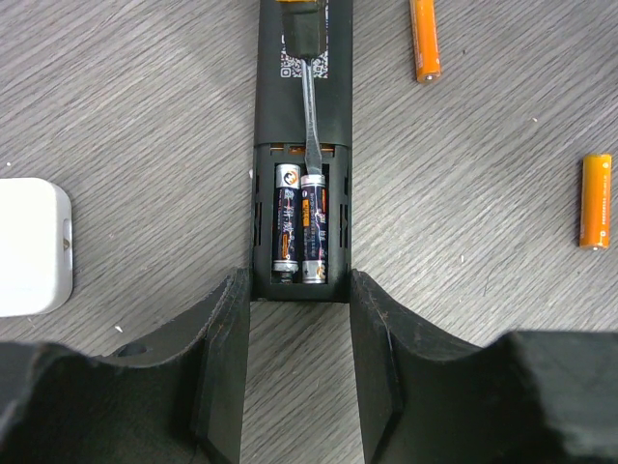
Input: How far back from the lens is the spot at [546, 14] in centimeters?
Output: 18.6 centimetres.
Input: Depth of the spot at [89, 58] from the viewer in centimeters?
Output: 15.7 centimetres.
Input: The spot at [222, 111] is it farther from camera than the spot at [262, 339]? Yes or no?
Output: Yes.
